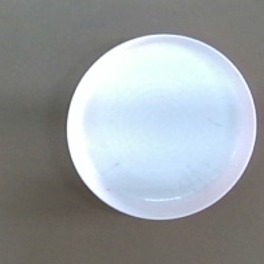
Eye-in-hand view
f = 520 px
The pink plate at (161, 125) has a depth from the camera of 52.3 cm.
The camera is separated from the point at (181, 70) by 51.1 cm.
A straight line from the point at (137, 243) to the pink plate at (161, 125) would be 12.8 cm long.
The photo places the point at (137, 243) at a depth of 54.8 cm.
Judging by eye, the point at (117, 202) is 52.4 cm from the camera.
distance from the point at (189, 43) to the point at (55, 71) is roughly 13.3 cm
As the crow flies, the point at (79, 93) to the point at (181, 70) is 10.2 cm.
